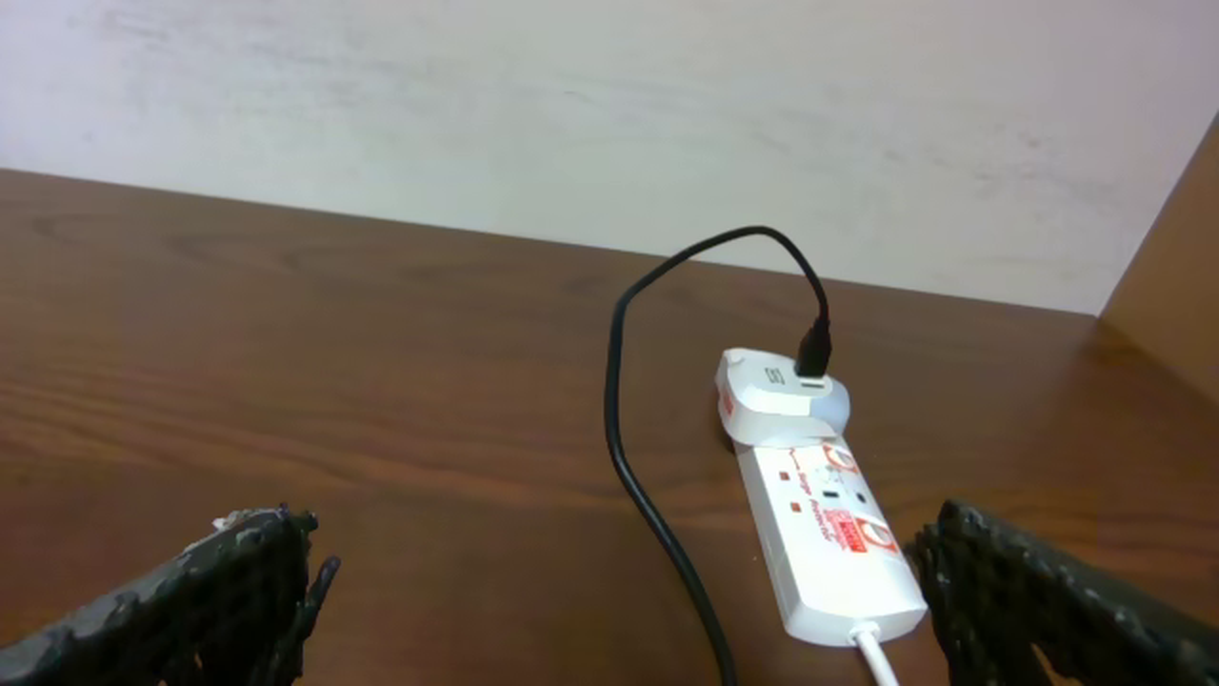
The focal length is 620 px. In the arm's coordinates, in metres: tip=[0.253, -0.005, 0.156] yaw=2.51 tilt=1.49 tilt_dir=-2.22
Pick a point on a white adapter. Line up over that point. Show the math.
White adapter: pixel (852, 603)
Spot straight below the gripper: below the picture
Offset right in the picture ≈ 0.121 m
Offset up in the picture ≈ 0.109 m
Picture right, in the arm's axes = (cos(yaw), sin(yaw)) = (cos(2.51), sin(2.51)) = (-0.807, 0.590)
Picture up, in the arm's axes = (-sin(yaw), cos(yaw)) = (-0.590, -0.807)
Move = offset right × picture right + offset up × picture up = 0.121 × (-0.807, 0.590) + 0.109 × (-0.590, -0.807) = (-0.162, -0.017) m
Goal = tip + move = (0.253, -0.005) + (-0.162, -0.017) = (0.091, -0.022) m
Length of the move = √((-0.162)² + (-0.017)²) = 0.163 m
Lined up to begin with (within 0.02 m)? 0.163 ≥ 0.02, so no
